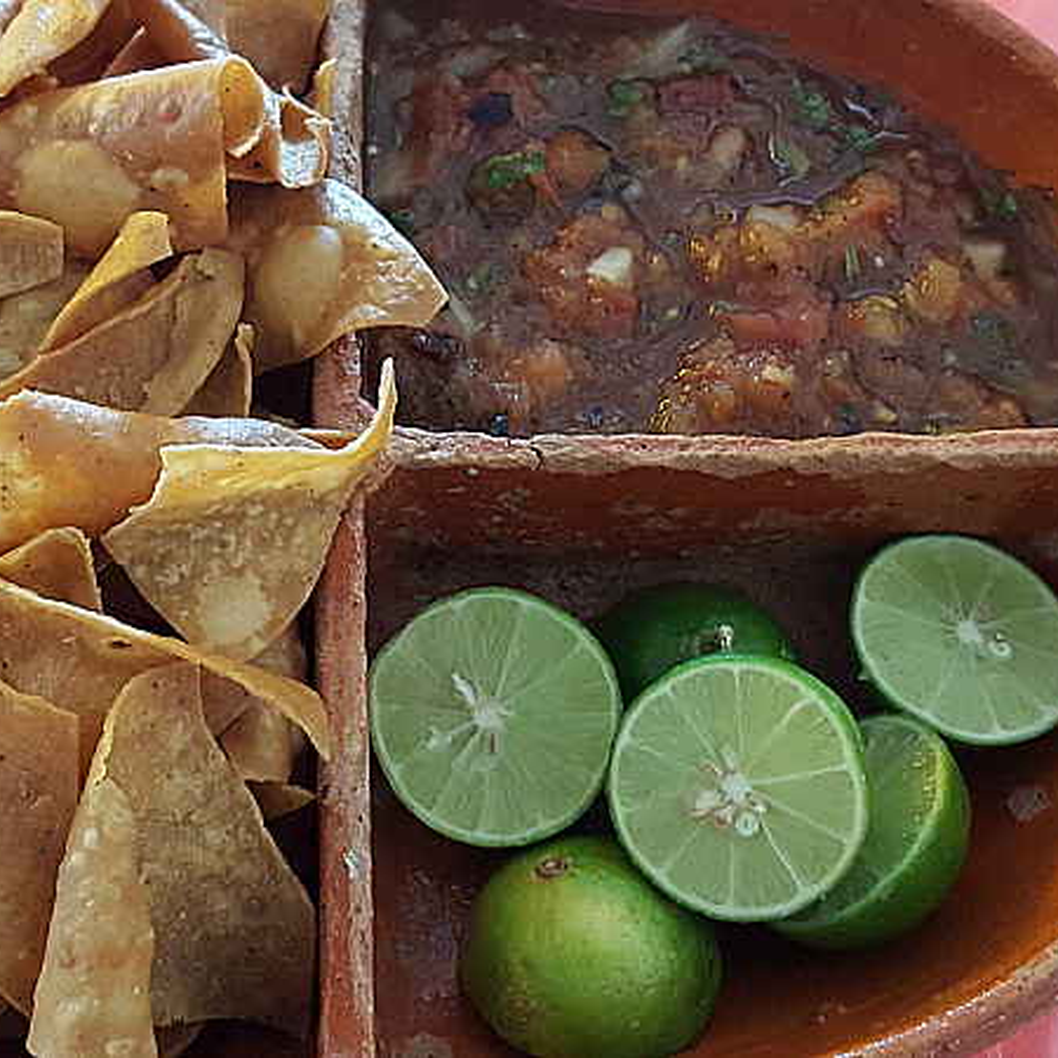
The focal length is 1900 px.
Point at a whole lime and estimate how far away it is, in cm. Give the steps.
Pixel: (685, 631)
Edge pixels: (598, 638), (779, 624)
Size in pixels = √((779 - 598)² + (638 - 624)²) = 182 px
Physical size ≈ 3.1 cm
Distance from the camera = focal length · physical size / size in pixels = 1900 · 3.1 / 182 = 32.4 cm
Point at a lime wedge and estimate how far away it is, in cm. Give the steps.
Pixel: (739, 786)
Edge pixels: (675, 668), (805, 906)
Size in pixels = √((805 - 675)² + (906 - 668)²) = 271 px
Physical size ≈ 4.3 cm
Distance from the camera = focal length · physical size / size in pixels = 1900 · 4.3 / 271 = 30.1 cm
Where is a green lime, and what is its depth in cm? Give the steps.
Pixel: (494, 715)
Edge pixels: (445, 600), (544, 835)
Size in pixels = √((544 - 445)² + (835 - 600)²) = 255 px
Physical size ≈ 4.2 cm
Distance from the camera = focal length · physical size / size in pixels = 1900 · 4.2 / 255 = 31.3 cm
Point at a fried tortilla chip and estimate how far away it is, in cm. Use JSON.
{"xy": [38, 628], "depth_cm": 27.1}
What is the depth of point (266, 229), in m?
0.31
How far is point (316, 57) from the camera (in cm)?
34.2
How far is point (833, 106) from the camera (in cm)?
37.0
